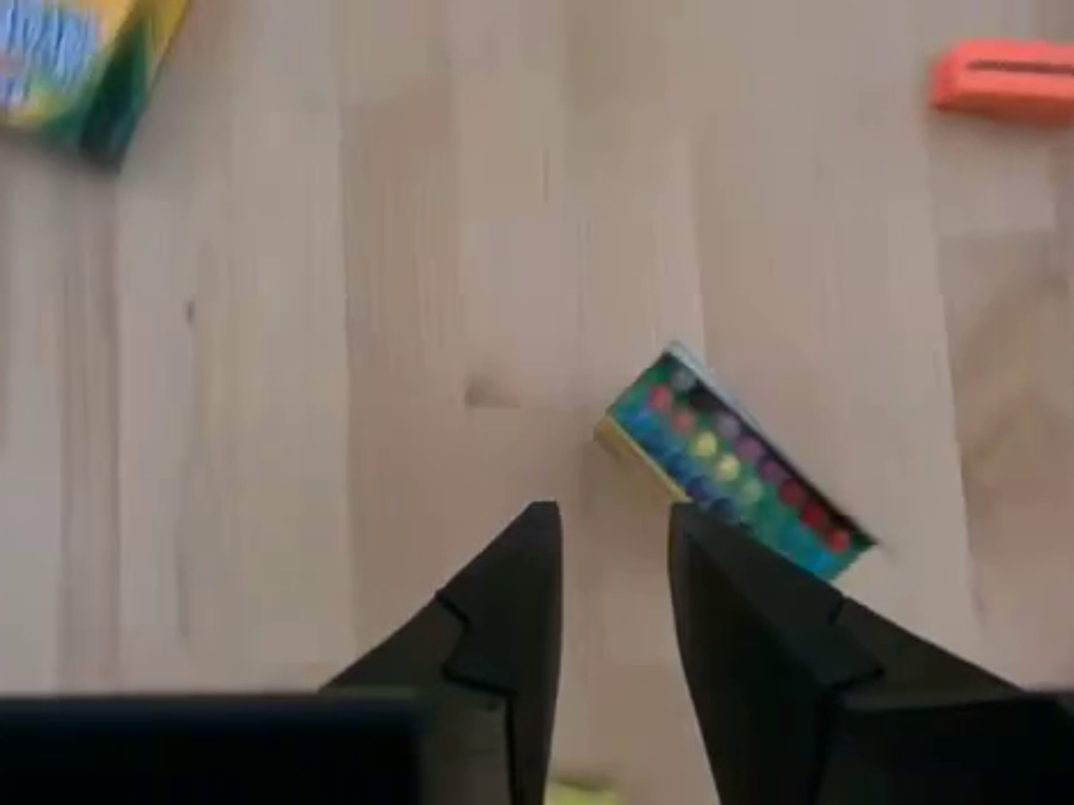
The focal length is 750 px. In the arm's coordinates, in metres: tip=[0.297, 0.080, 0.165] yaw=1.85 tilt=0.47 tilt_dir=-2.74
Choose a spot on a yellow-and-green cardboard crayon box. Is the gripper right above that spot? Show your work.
Yellow-and-green cardboard crayon box: at (42, 65)
Going straight down, the gripper lands at: (611, 509)
Offset right in the image ≈ -0.219 m
Offset up in the image ≈ 0.172 m
Image right, in the arm's axes = (cos(yaw), sin(yaw)) = (cos(1.85), sin(1.85)) = (-0.276, 0.961)
Image up, in the arm's axes = (-sin(yaw), cos(yaw)) = (-0.961, -0.276)
Move = offset right * image right + offset up * image up = -0.219 * (-0.276, 0.961) + 0.172 * (-0.961, -0.276) = (-0.105, -0.258) m
Target = tip + move = (0.297, 0.080) + (-0.105, -0.258) = (0.192, -0.178) m
Length of the move = sqrt((-0.105)^2 + (-0.258)^2) = 0.279 m
Lined up (within 0.02 m)? 0.279 >= 0.02, so no
